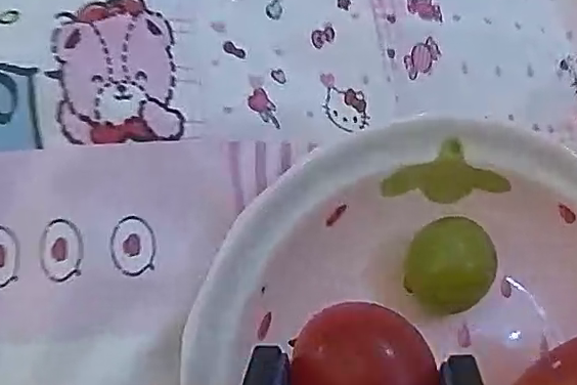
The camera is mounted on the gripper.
(1) In this gripper camera view, is the green grape too wide to fit between fingers that open to 2 cm?
A. No
B. Yes
Solution: B.
(2) For the green grape, the stationary target, which direction must the small red tomato at (359,370) be moved horizontally in the image?
A. right
B. left
Solution: A.
(3) Picture-wise, does getting the green grape to the small red tomato at (359,370) require moving it down or up?
A. down
B. up
Solution: A.
(4) Relative to the camera, is the green grape closer or farther than the small red tomato at (359,370)?
A. farther
B. closer
Solution: A.
